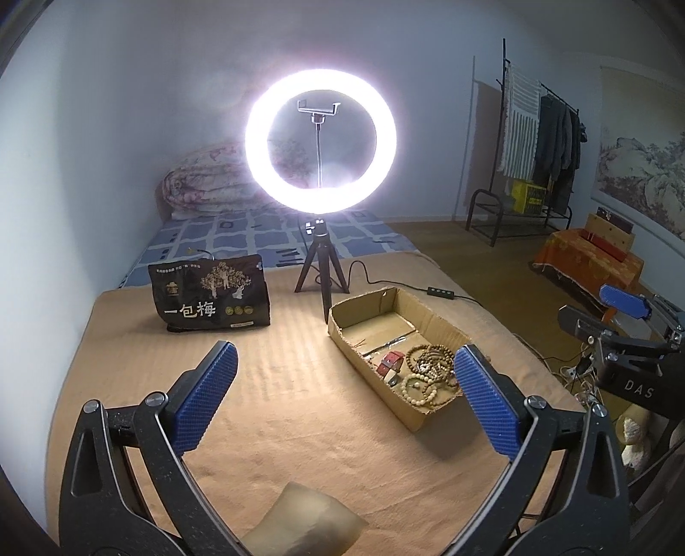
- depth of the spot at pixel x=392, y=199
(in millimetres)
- roughly 1937mm
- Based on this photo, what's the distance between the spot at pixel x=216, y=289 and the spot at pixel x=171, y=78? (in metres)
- roughly 1.299m
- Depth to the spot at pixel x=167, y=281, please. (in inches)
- roughly 16.5in
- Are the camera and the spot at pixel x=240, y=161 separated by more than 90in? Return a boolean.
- false
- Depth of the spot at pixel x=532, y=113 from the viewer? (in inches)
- roughly 56.7in
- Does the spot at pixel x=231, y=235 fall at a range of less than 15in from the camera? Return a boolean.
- false
